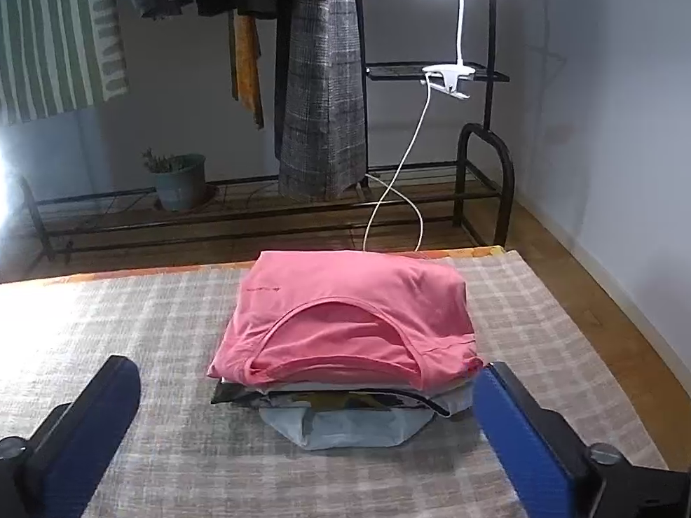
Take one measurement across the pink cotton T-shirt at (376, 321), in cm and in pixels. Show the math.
Actual span ≈ 27.4 cm
Edge pixels: (231, 318), (471, 324)
Apparent span = √((471 − 231)² + (324 − 318)²) = 240 px
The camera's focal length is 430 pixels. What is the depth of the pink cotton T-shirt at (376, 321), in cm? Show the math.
Depth = focal length × actual span ÷ apparent span = 430 × 27.4 ÷ 240 = 49.1 cm
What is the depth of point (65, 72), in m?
0.893
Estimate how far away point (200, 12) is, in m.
0.756
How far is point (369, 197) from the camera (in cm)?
111.3
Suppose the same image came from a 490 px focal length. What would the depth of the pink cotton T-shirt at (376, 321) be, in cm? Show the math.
Depth = focal length × actual span ÷ apparent span = 490 × 27.4 ÷ 240 = 55.9 cm
